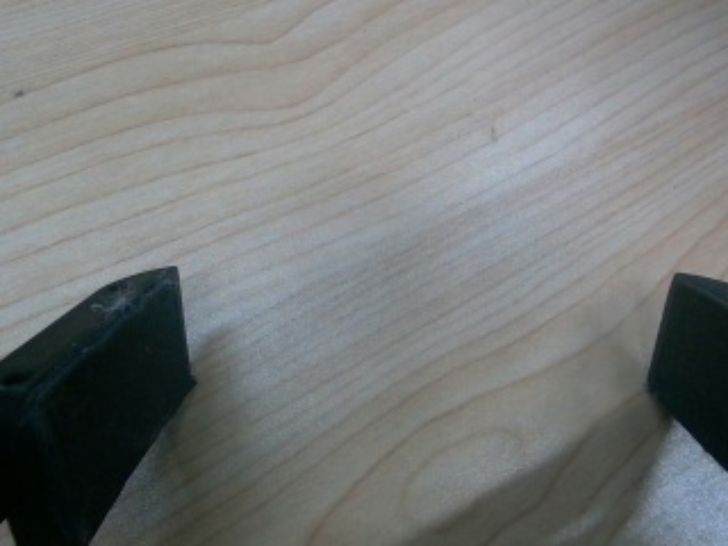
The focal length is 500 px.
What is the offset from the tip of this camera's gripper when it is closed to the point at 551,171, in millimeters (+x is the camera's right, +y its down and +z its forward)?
(33, -32, 4)

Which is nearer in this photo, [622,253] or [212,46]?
[622,253]

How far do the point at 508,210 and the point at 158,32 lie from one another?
0.109 metres

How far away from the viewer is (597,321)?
10.1 cm

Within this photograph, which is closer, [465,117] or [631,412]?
[631,412]

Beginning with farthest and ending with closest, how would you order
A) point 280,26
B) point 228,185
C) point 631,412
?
point 280,26, point 228,185, point 631,412

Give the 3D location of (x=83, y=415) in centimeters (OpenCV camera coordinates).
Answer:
(-3.5, 1.8, 6.2)

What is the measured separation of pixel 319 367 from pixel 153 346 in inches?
1.29

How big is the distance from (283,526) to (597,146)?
109mm

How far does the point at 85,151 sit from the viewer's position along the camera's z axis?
0.121m

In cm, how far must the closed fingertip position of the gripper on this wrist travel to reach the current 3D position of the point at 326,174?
3.8

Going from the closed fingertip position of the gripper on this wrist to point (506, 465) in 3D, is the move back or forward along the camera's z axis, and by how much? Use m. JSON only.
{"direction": "back", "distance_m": 0.024}

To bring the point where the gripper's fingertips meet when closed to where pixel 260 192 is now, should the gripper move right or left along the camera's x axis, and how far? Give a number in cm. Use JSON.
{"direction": "left", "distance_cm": 3.6}

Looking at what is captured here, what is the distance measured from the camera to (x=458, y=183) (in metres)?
0.116

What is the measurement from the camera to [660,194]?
4.48 inches

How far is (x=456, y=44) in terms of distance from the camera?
13.6 centimetres

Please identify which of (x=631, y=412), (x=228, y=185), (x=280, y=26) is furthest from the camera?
(x=280, y=26)

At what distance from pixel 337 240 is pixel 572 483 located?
66 mm

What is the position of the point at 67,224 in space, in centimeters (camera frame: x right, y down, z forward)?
(-6.7, -1.1, 11.3)

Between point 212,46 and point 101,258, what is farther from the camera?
point 212,46

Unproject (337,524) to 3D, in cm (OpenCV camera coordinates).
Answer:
(-0.5, 4.4, 8.6)

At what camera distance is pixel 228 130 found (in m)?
0.124

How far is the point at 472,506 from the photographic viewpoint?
8.6 centimetres

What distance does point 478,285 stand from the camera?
0.105 metres

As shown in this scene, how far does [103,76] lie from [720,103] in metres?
0.162

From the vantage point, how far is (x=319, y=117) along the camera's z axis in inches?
4.93
